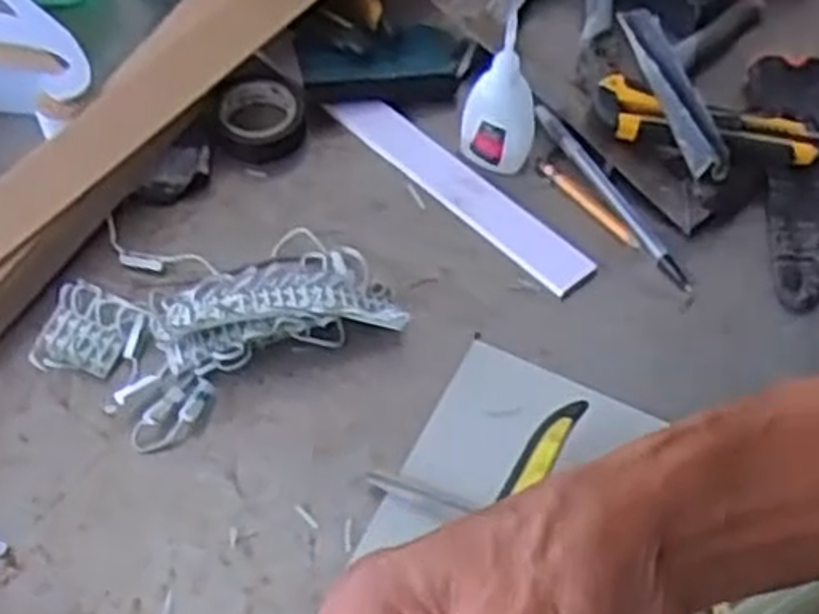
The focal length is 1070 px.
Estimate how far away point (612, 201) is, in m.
0.651
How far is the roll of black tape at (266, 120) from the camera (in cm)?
67.0
